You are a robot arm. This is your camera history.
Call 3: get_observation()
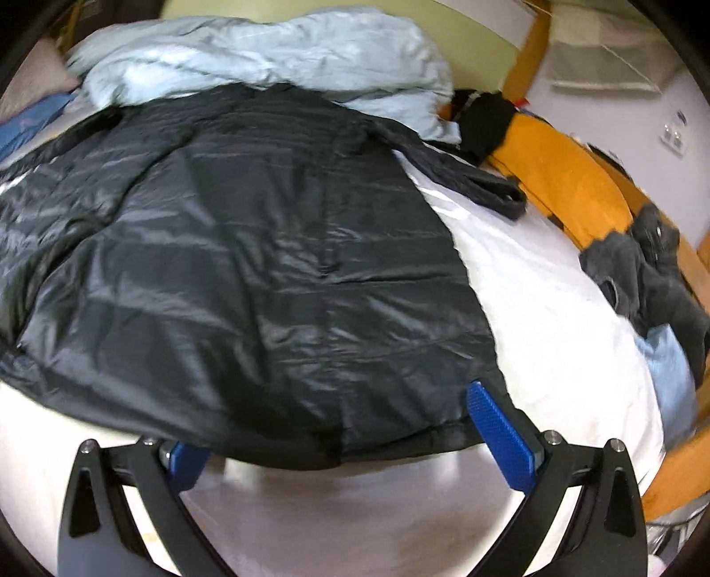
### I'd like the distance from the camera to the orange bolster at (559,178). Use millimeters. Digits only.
472

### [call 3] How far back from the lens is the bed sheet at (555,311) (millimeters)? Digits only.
207

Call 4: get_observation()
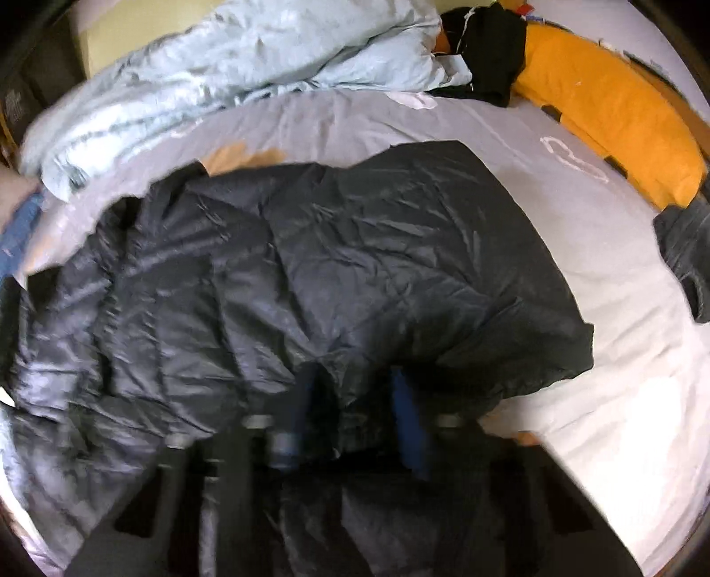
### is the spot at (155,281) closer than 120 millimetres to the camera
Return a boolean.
False

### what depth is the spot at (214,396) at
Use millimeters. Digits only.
134

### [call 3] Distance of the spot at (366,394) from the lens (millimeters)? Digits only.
114

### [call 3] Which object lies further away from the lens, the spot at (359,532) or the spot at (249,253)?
spot at (249,253)

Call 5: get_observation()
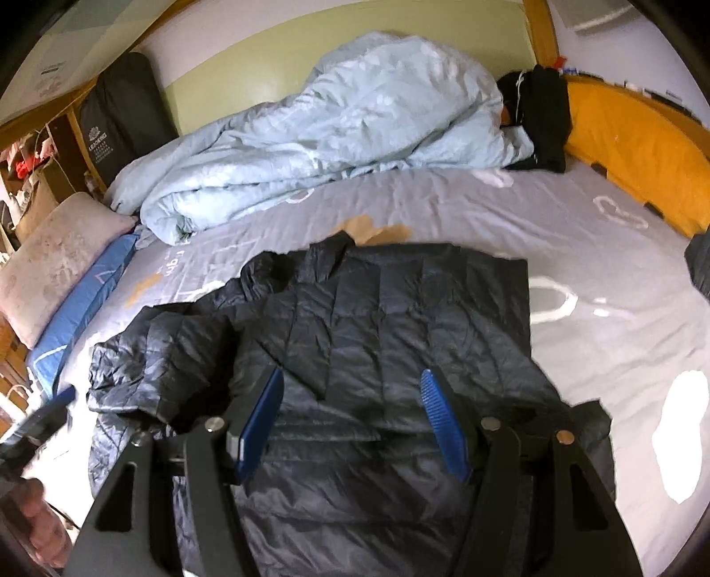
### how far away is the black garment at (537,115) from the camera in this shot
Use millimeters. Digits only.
471

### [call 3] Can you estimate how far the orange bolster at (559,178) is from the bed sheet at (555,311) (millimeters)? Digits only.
513

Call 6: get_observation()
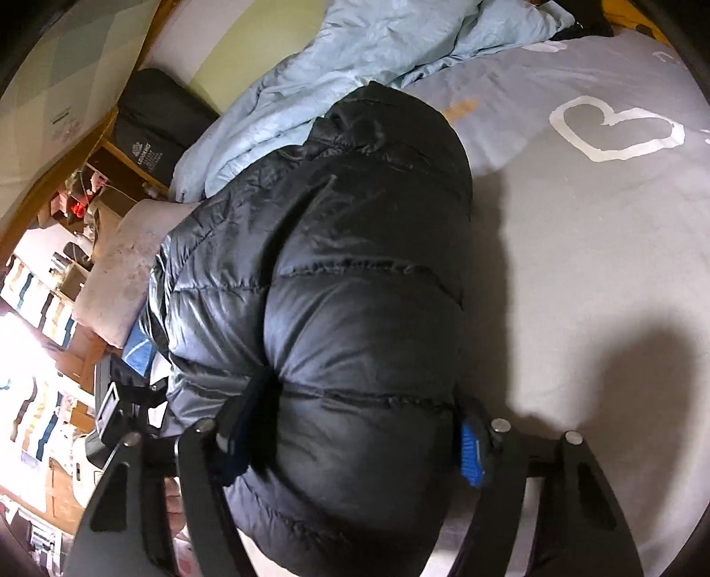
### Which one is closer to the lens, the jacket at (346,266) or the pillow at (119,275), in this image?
jacket

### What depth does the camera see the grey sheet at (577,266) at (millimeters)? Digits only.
111

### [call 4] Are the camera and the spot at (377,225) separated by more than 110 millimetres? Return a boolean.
True

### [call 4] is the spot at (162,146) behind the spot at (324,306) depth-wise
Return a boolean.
True

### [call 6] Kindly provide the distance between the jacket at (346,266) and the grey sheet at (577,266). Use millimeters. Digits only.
125

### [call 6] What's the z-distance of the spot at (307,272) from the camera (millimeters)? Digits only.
105

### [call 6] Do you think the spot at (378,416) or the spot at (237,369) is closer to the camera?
spot at (378,416)

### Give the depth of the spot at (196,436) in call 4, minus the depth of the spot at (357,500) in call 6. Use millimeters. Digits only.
52

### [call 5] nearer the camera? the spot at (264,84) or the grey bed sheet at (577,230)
grey bed sheet at (577,230)

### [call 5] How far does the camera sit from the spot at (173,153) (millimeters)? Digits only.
614

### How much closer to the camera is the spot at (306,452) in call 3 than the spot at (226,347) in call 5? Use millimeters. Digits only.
171

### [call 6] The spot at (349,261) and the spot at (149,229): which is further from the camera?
spot at (149,229)

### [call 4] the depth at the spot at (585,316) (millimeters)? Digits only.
145

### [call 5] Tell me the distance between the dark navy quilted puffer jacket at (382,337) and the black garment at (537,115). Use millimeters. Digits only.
742

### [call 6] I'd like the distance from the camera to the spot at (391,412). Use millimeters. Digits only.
80

